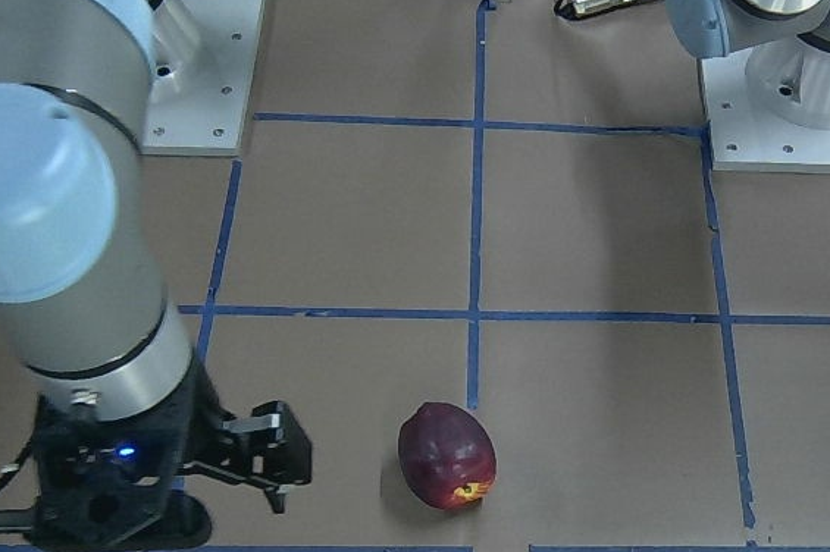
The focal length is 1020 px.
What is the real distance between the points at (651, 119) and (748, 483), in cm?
43.1
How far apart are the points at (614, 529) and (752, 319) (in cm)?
26.1
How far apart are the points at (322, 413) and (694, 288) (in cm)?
37.3
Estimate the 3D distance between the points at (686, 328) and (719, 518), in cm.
19.9
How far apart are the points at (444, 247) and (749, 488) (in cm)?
37.6
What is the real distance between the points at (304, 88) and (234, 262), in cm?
23.8
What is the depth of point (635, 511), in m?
0.874
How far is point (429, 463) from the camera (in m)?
0.822
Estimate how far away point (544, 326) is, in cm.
96.7
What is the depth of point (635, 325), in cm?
97.6
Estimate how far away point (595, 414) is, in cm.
92.2
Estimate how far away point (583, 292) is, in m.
0.992
